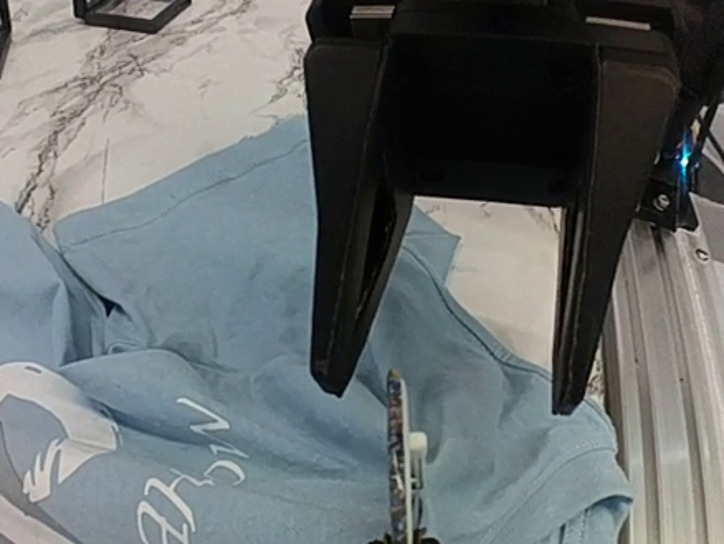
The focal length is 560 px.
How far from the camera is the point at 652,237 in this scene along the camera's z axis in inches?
13.17

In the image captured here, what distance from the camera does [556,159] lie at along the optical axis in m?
0.145

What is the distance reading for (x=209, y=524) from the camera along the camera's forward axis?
0.536ft

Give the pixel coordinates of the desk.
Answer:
(60, 83)

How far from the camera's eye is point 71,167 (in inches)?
11.25

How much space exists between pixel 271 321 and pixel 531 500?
5.01 inches

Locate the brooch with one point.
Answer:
(399, 442)

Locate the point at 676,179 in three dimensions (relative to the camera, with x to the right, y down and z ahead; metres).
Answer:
(0.233, -0.069, 0.364)

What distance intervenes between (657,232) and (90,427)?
0.347 m

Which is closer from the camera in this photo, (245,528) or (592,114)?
(592,114)

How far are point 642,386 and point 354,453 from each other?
15.7 cm

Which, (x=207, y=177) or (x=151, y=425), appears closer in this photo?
(x=151, y=425)

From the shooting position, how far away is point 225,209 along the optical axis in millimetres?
276

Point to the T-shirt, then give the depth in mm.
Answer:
[189, 412], 193 mm

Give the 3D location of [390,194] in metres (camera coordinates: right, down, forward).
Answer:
(0.007, -0.020, 0.142)

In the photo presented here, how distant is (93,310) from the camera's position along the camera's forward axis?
8.94 inches

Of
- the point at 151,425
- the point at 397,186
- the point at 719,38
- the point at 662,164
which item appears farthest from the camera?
the point at 662,164

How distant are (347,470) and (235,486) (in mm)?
41

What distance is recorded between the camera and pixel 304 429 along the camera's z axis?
20.0cm

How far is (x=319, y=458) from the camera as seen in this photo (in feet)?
0.627
